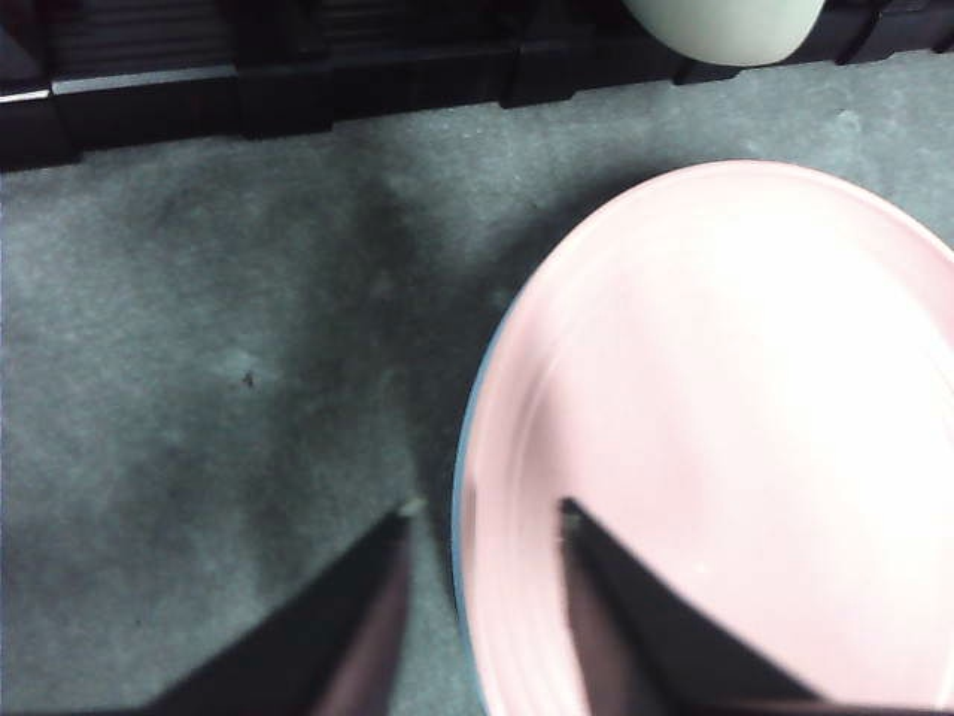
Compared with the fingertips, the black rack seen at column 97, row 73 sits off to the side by 3.6 in to the left.
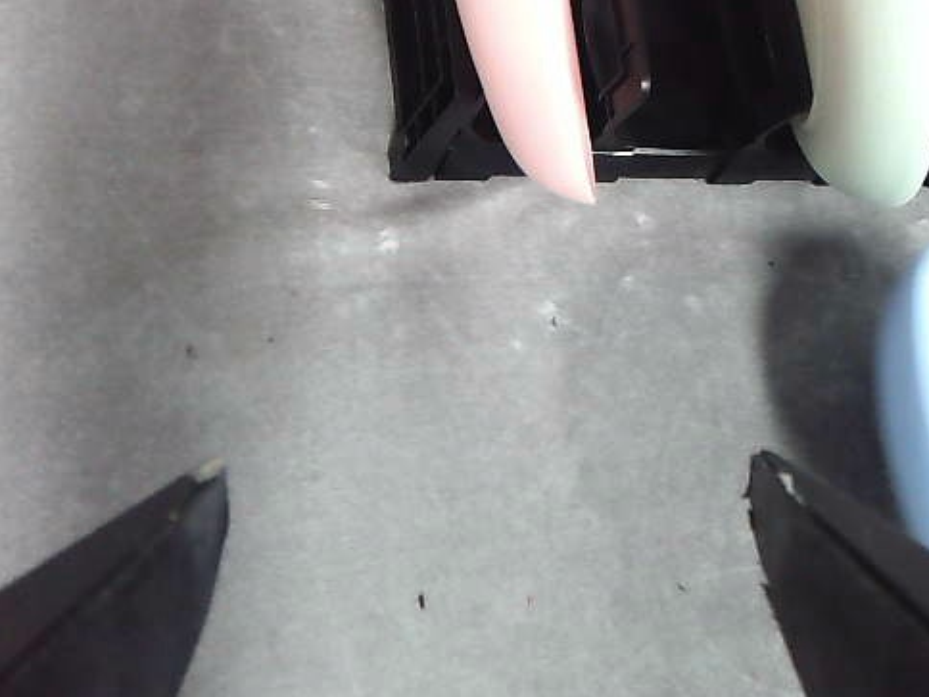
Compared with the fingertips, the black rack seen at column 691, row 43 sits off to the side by 3.8 in to the right.
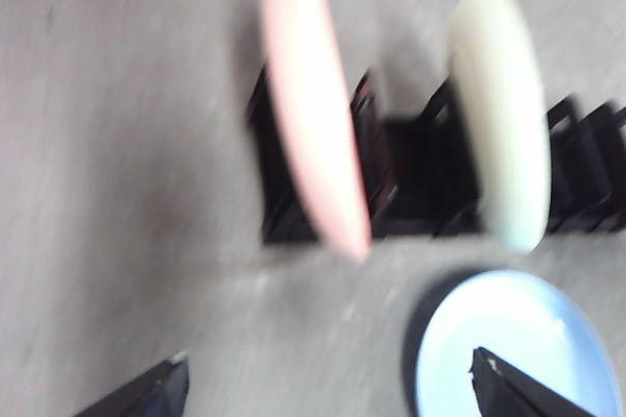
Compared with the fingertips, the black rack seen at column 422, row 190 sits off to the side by 3.2 in to the right.
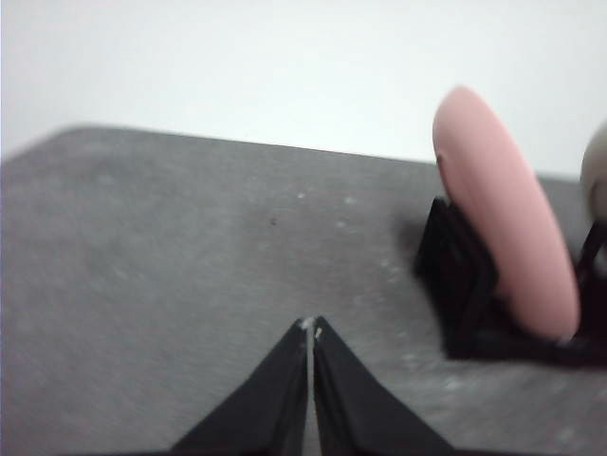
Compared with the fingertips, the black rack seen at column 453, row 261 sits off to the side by 4.4 in to the right.
